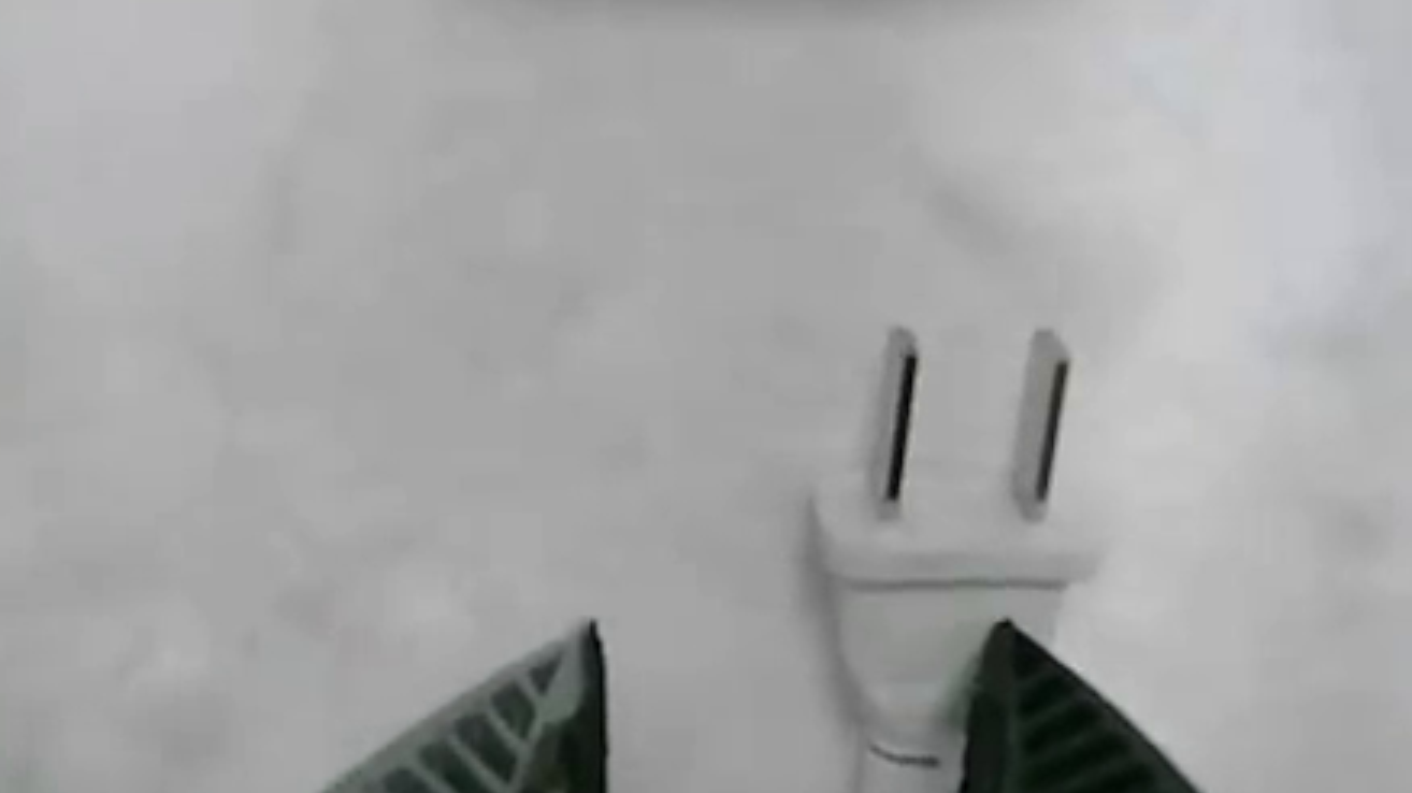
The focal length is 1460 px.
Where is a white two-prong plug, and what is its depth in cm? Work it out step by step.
Position in the image: (936, 552)
Edges: (836, 616), (1069, 588)
Size in the image = √((1069 - 836)² + (616 - 588)²) = 235 px
True size ≈ 2.2 cm
Distance = focal length × true size / size in the image = 1460 × 2.2 / 235 = 13.7 cm
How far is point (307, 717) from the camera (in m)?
0.15
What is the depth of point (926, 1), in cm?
12.2
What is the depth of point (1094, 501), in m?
0.14
